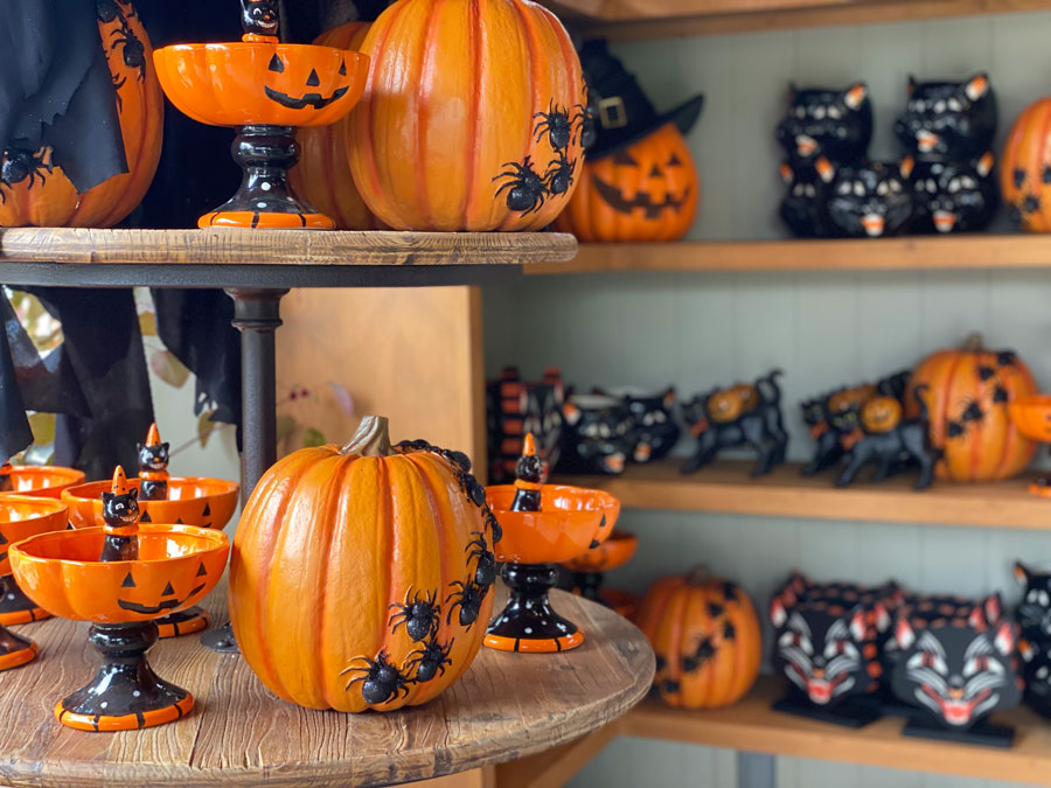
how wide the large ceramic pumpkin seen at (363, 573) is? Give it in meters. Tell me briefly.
Just about 0.24 m.
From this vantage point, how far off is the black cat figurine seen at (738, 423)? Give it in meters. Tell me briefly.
Looks like 2.82 m.
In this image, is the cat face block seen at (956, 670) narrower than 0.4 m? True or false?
true
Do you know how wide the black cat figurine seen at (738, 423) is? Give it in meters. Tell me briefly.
Probably around 0.14 m.
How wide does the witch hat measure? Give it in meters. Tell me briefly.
Probably around 0.19 m.
